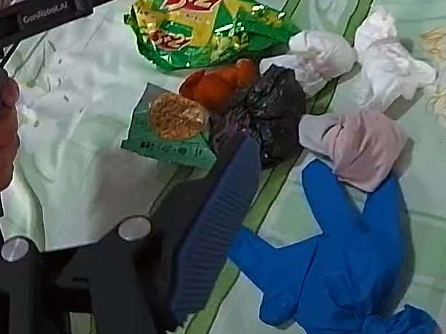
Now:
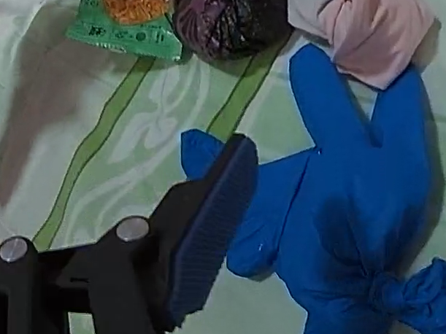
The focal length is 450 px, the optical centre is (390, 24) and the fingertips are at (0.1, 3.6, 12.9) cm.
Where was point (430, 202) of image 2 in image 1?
[403, 267]
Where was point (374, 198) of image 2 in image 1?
[363, 263]
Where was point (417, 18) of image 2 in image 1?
[394, 140]
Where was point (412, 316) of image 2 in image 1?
out of view
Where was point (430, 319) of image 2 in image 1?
out of view
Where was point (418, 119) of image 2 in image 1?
[395, 211]
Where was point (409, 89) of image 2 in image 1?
[390, 191]
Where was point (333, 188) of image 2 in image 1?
[335, 259]
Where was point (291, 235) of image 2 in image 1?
[307, 293]
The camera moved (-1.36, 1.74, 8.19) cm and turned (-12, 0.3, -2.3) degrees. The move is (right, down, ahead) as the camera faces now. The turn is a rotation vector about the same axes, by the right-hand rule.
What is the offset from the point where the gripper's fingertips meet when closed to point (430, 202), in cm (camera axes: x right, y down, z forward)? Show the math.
In image 1: (403, 267)
Lens distortion: too large to triangulate
Estimated depth ≈ 17.3 cm
Right of the camera ≈ 1.6 cm
Down from the camera ≈ 7.3 cm
From the fingertips = (right, down, depth) - fingertips = (1.6, 7.3, 17.3) - (0.1, 3.6, 12.9) = (1.5, 3.7, 4.4) cm
Would the fingertips close on that exact spot? no
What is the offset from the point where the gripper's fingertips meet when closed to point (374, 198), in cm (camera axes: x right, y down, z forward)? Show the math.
In image 1: (363, 263)
Lens distortion: too large to triangulate
Estimated depth ≈ 15.5 cm
Right of the camera ≈ -0.6 cm
Down from the camera ≈ 6.3 cm
From the fingertips = (right, down, depth) - fingertips = (-0.6, 6.3, 15.5) - (0.1, 3.6, 12.9) = (-0.7, 2.7, 2.6) cm
Would the fingertips close on that exact spot? no
